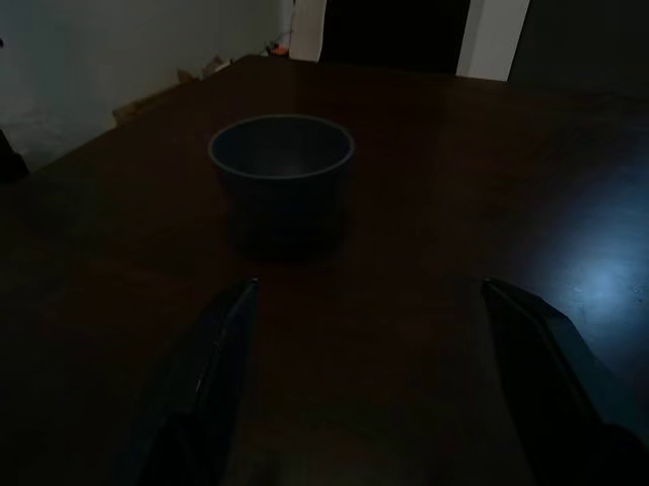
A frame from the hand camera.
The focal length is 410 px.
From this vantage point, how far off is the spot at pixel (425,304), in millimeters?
232 millimeters.

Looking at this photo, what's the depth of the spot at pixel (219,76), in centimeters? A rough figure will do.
Its depth is about 57 centimeters.

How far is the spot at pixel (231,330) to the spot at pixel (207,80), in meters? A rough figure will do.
Best guess: 0.54 meters.

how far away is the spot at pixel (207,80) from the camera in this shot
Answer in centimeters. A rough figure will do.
Around 55 centimeters.

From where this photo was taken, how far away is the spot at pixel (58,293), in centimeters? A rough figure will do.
The spot at pixel (58,293) sits about 24 centimeters away.

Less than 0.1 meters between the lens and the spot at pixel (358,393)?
No

